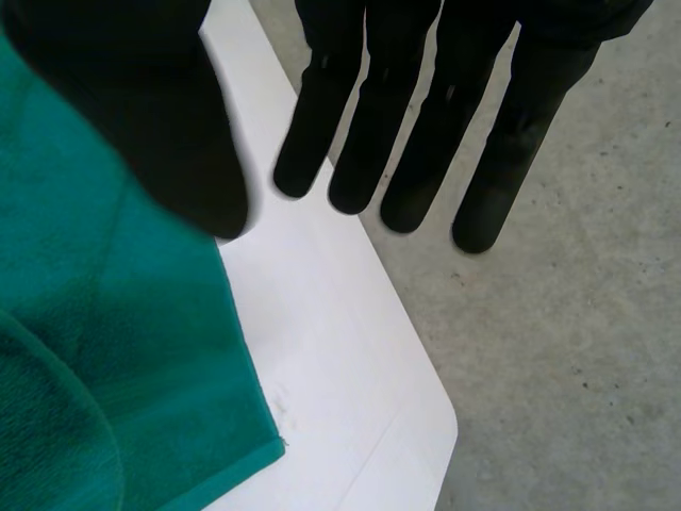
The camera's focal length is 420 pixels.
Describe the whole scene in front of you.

My black fingers reach in from the top of the view, over the edge of a white table. A green, towel-like cloth with a hemmed edge lies on the table at the left. Bare grey floor that looks like concrete is visible on the right.

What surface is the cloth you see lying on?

A white tabletop

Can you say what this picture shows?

It shows my black gripper fingers above a white table with a green cloth on it, beside a grey floor.

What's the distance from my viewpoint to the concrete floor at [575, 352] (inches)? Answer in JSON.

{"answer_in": 24.8}

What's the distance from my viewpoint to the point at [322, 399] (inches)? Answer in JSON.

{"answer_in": 17.4}

